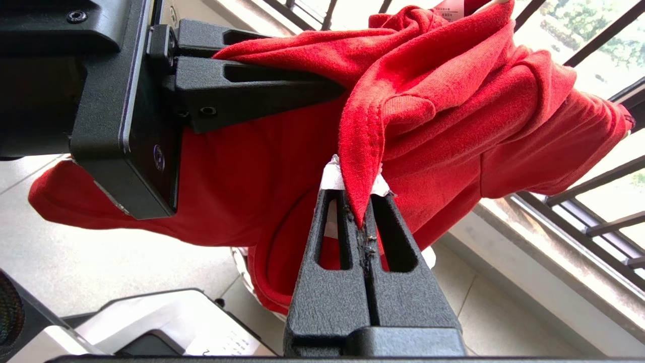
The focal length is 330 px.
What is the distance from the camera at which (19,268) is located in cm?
82.0

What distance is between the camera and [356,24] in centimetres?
93.5
